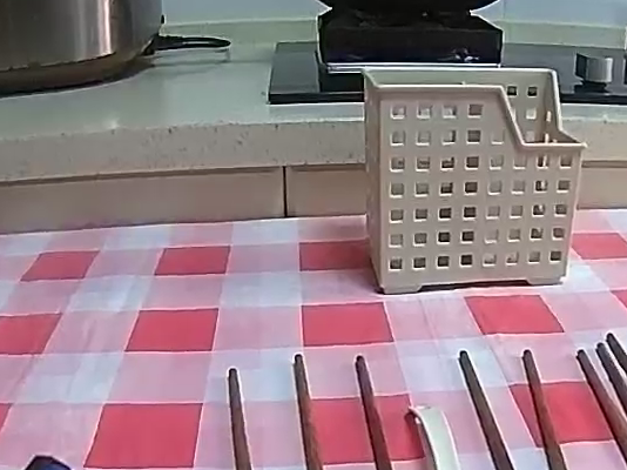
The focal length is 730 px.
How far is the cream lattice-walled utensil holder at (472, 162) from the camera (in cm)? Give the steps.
Actual size ≈ 14.9 cm
Edge pixels: (368, 180), (579, 176)
Apparent size = sqrt((579 - 368)^2 + (180 - 176)^2) = 211 px
Distance from the camera = focal length * actual size / apparent size = 730 * 14.9 / 211 = 51.5 cm
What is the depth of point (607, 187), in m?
0.670
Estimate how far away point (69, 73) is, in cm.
77.3
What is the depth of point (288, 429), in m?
0.364
